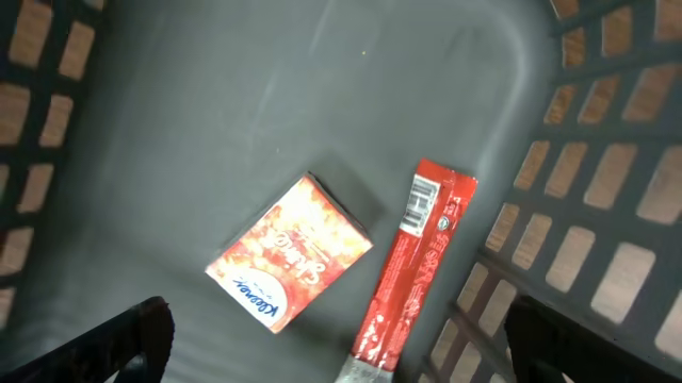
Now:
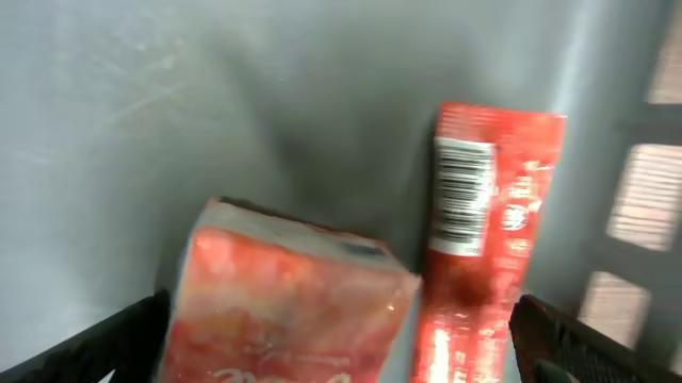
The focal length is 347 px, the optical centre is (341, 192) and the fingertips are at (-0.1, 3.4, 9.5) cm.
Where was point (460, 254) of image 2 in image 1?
[410, 233]
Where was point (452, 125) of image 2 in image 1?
[422, 171]
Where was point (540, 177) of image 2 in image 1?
[460, 206]
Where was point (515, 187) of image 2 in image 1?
[445, 208]
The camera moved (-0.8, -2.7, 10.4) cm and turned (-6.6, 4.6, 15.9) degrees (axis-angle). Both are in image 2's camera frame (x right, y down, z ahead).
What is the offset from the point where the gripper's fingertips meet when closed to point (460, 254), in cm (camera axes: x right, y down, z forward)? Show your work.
Same point in image 1: (410, 233)
Lens distortion: small
Corrected for the turn = (410, 233) rotated by (6.6, -4.6, -15.9) degrees = (384, 177)
Disparity in y = 177 - 254 = -77 px
Pixels from centre = 177 - 192 = -15 px
Depth = (focal length · move down - pixels from centre · move ahead) / disparity = (347 · (-2.7) - (-15) · 10.4) / (-77) = (-936.9 - (-156)) / (-77) = -780.9 / (-77) = 10.1 cm
Right of the camera = (x - centre x) · depth / focal length = (460 - 341) · 10.1 / 347 = 3.5 cm
Down from the camera = (y - centre y) · depth / focal length = (254 - 192) · 10.1 / 347 = 1.8 cm
Offset = (right, down, depth) - fingertips = (3.5, 1.8, 10.1) - (-0.1, 3.4, 9.5) = (3.6, -1.6, 0.6) cm
Between the fingers? maybe
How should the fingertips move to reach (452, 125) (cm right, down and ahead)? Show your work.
Same point in image 1: (422, 171)
Lens distortion: small
Corrected for the turn = (422, 171) rotated by (6.6, -4.6, -15.9) degrees = (380, 114)
Disparity in x = 380 - 452 = -72 px
Pixels from centre = 380 - 341 = 39 px
Depth = (focal length · move right - pixels from centre · move ahead) / disparity = (347 · (-0.8) - 39 · 10.4) / (-72) = (-277.6 - 405.6) / (-72) = -683.2 / (-72) = 9.5 cm
Right of the camera = (x - centre x) · depth / focal length = (452 - 341) · 9.5 / 347 = 3.0 cm
Down from the camera = (y - centre y) · depth / focal length = (125 - 192) · 9.5 / 347 = -1.8 cm
Offset = (right, down, depth) - fingertips = (3.0, -1.8, 9.5) - (-0.1, 3.4, 9.5) = (3.1, -5.2, 0.0) cm
Between the fingers? no
